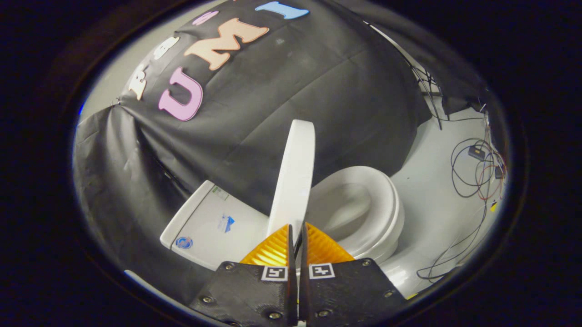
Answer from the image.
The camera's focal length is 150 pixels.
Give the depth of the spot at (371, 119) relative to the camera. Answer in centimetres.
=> The spot at (371, 119) sits about 57.3 centimetres away.
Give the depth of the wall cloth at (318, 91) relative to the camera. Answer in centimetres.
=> The wall cloth at (318, 91) sits about 52.8 centimetres away.
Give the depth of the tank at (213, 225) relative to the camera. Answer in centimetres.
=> The tank at (213, 225) sits about 38.1 centimetres away.
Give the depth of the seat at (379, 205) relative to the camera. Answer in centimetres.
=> The seat at (379, 205) sits about 28.0 centimetres away.
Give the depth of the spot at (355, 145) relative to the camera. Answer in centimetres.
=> The spot at (355, 145) sits about 64.7 centimetres away.
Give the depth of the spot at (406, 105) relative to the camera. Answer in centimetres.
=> The spot at (406, 105) sits about 53.1 centimetres away.
